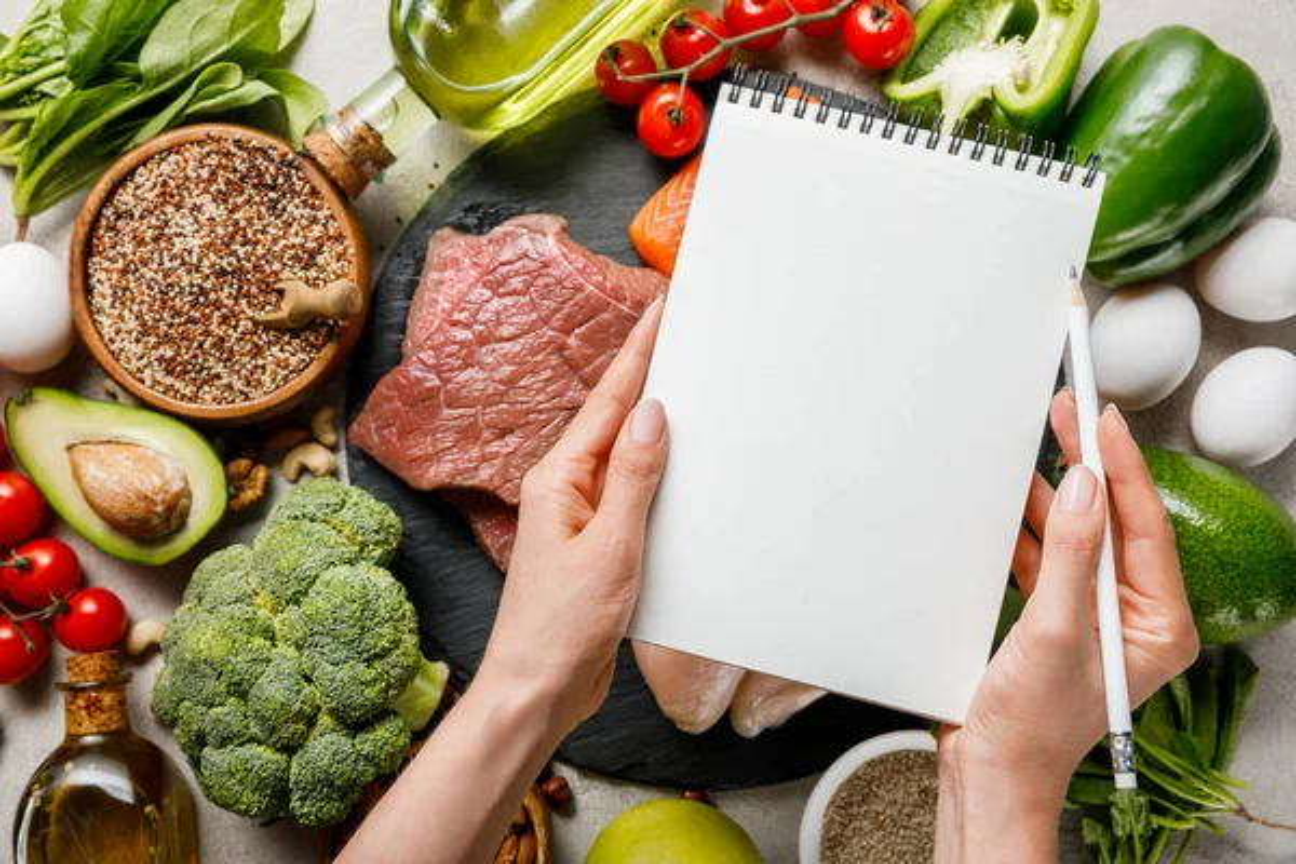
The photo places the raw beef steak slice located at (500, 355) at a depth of 0.81 meters.
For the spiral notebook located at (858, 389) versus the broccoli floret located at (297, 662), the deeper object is the broccoli floret.
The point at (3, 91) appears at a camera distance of 0.82 meters.
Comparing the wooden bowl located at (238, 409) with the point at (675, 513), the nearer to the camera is the point at (675, 513).
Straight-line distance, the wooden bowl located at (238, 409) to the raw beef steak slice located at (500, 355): 0.12 meters.
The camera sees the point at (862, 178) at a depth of 0.66 meters.
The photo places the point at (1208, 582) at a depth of 0.78 meters.
